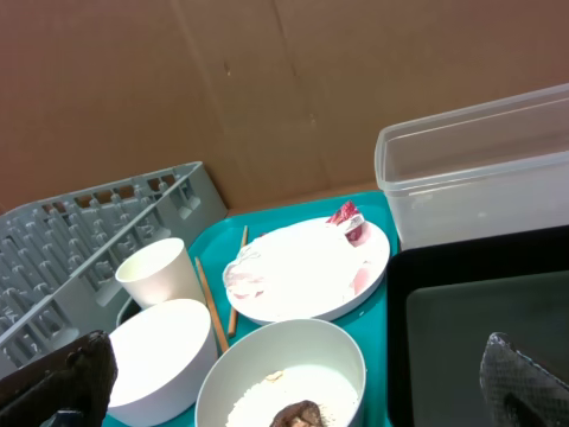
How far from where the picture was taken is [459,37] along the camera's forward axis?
0.492 m

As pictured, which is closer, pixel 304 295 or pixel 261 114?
pixel 304 295

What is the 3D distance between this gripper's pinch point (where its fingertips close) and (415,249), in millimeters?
277

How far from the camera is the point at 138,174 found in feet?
2.417

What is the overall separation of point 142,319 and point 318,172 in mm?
361

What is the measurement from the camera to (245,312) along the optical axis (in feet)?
1.271

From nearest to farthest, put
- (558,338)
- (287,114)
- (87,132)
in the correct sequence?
(558,338) < (287,114) < (87,132)

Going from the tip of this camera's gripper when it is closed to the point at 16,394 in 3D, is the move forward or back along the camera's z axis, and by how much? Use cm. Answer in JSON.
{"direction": "back", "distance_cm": 2.9}

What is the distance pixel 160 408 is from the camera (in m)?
0.300

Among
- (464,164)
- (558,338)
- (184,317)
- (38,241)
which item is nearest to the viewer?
(558,338)

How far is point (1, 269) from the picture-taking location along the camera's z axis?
69.5 centimetres

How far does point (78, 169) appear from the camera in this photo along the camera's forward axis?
774mm

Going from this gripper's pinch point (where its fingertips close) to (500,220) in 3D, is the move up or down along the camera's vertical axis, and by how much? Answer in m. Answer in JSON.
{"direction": "up", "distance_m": 0.029}

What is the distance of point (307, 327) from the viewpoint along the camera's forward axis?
30.7cm

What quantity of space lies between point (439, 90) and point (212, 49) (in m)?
0.336

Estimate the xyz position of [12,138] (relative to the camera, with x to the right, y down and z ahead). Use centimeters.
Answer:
(-54.7, -15.2, 78.5)

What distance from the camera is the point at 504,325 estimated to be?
11.48 inches

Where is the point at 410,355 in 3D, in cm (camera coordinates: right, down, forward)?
(9.9, 11.1, 29.9)

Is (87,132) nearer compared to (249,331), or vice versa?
(249,331)

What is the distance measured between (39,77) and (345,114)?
54.5 cm

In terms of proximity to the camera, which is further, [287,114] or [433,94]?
[287,114]

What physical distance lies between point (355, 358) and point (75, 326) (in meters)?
0.287

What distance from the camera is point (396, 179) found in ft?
1.565

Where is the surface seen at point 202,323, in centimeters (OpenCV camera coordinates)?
(-7.6, 10.2, 36.0)

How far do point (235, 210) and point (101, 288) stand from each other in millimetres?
304

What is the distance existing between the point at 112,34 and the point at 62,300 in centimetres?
43.3

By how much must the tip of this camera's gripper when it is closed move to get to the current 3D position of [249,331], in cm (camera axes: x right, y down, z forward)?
(-3.8, 8.4, 29.4)
